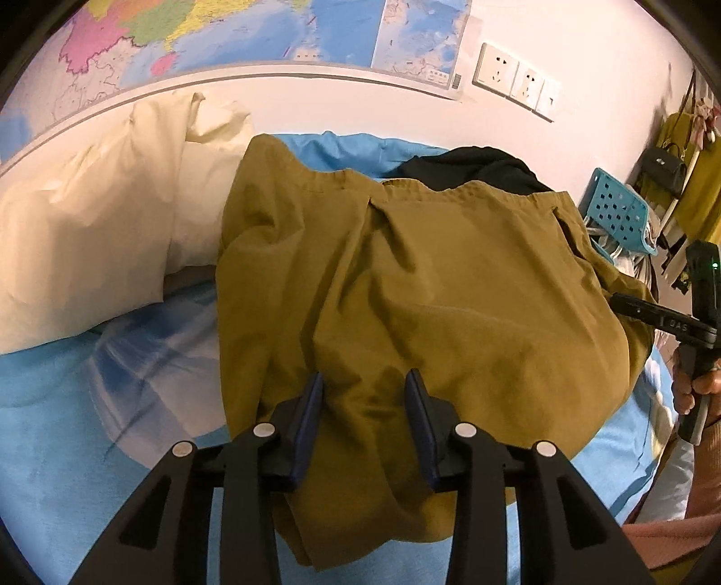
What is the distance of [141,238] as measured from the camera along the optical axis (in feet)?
0.398

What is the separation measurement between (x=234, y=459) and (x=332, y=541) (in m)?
0.053

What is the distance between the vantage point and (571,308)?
15.5cm

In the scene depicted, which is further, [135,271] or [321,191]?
[321,191]

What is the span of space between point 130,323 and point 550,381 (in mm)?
273

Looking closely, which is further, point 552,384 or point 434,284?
point 434,284

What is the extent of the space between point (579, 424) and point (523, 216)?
0.201 metres

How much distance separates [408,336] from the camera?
0.423ft

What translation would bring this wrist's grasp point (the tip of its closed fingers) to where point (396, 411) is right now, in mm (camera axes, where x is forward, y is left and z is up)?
(-20, -16, -6)

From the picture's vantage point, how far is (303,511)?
0.267 ft

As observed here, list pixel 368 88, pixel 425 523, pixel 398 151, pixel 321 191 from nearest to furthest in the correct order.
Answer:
pixel 425 523
pixel 321 191
pixel 368 88
pixel 398 151

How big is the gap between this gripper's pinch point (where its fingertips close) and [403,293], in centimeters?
5.2

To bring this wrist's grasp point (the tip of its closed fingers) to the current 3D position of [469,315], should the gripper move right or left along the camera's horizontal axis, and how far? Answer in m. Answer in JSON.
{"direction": "right", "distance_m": 0.056}

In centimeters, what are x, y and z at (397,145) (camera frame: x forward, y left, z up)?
(37.8, -6.0, 26.4)

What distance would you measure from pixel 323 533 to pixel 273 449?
0.143 feet

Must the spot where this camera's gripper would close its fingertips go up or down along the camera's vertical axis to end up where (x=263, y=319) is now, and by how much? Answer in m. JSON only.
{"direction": "up", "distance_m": 0.031}

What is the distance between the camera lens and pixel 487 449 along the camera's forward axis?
0.065 meters

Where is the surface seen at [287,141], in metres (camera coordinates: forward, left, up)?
(0.316, 0.098, 0.231)

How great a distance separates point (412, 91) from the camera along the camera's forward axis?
319mm

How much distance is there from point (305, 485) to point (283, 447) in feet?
0.102

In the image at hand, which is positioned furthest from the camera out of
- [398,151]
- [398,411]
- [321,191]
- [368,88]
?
[398,151]

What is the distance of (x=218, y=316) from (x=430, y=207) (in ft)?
0.610

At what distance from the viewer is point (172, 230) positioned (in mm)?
132

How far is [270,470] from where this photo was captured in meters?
0.064

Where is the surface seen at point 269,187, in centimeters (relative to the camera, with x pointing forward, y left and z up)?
(17.0, 6.2, 8.6)

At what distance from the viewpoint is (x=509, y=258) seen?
181 millimetres

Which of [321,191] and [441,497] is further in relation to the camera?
[321,191]
